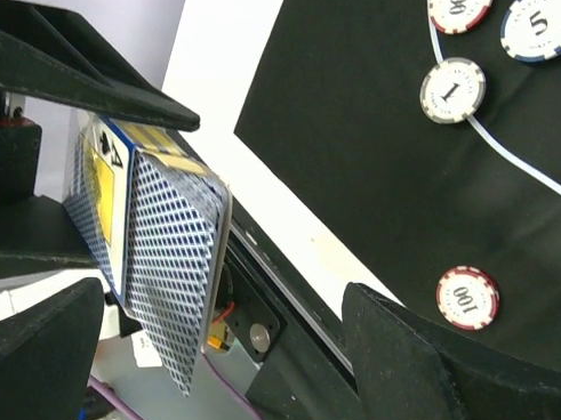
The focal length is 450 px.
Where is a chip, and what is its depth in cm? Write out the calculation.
Location: (466, 290)
Edges: (467, 266), (467, 329)
Size in pixels = 329 − 266 = 63 px
Real size ≈ 4.2 cm
Distance from the camera = focal length × real size ÷ size in pixels = 450 × 4.2 ÷ 63 = 30.0 cm
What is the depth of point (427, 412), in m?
0.088
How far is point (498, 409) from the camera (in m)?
0.065
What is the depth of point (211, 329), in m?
0.538
